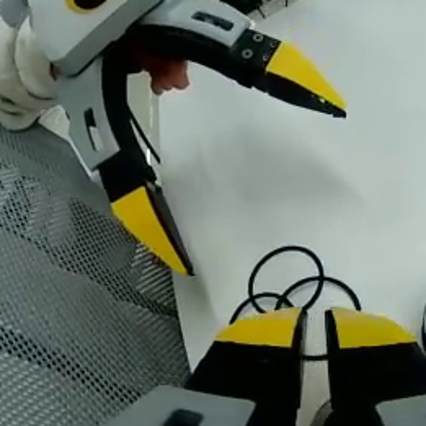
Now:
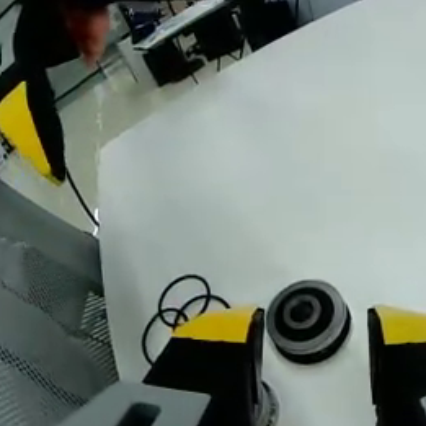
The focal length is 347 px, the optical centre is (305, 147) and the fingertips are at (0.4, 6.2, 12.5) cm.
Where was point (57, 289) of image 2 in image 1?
[110, 249]
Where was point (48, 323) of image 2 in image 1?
[97, 290]
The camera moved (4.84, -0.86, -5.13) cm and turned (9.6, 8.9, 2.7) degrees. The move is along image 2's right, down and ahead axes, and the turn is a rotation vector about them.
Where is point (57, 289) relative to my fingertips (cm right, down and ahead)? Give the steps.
Same point in image 1: (110, 249)
Lens distortion: too large to triangulate
Depth by eye ~ 23.5 cm
Right of the camera ~ -22.3 cm
Down from the camera ~ 12.9 cm
Offset = (right, down, depth) - fingertips = (-22.3, 12.9, 23.5) - (0.4, 6.2, 12.5) = (-22.7, 6.7, 11.0) cm
If I closed now, would that point be between the fingertips? no
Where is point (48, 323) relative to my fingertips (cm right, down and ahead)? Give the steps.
Same point in image 1: (97, 290)
Lens distortion: too large to triangulate
Depth by eye ~ 19.9 cm
Right of the camera ~ -21.2 cm
Down from the camera ~ 14.6 cm
Offset = (right, down, depth) - fingertips = (-21.2, 14.6, 19.9) - (0.4, 6.2, 12.5) = (-21.6, 8.4, 7.4) cm
If I closed now, would that point be between the fingertips? no
